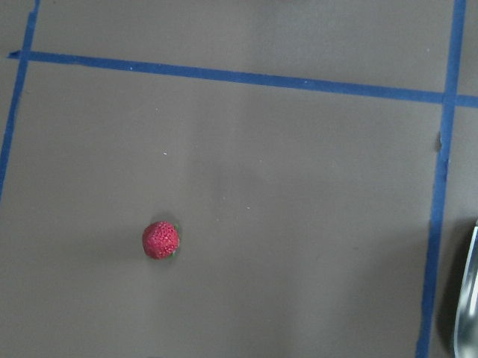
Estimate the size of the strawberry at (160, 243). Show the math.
True size ≈ 3.0 cm
Opposite edges: (160, 221), (160, 258)
Size in the image = 258 - 221 = 37 px
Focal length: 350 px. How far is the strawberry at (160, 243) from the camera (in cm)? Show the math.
Depth = focal length * true size / size in the image = 350 * 3.0 / 37 = 28.4 cm
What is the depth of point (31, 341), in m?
0.32
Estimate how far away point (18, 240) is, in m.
0.33
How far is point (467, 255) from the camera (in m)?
0.28
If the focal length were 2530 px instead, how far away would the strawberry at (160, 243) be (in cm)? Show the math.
Depth = focal length * true size / size in the image = 2530 * 3.0 / 37 = 205.1 cm
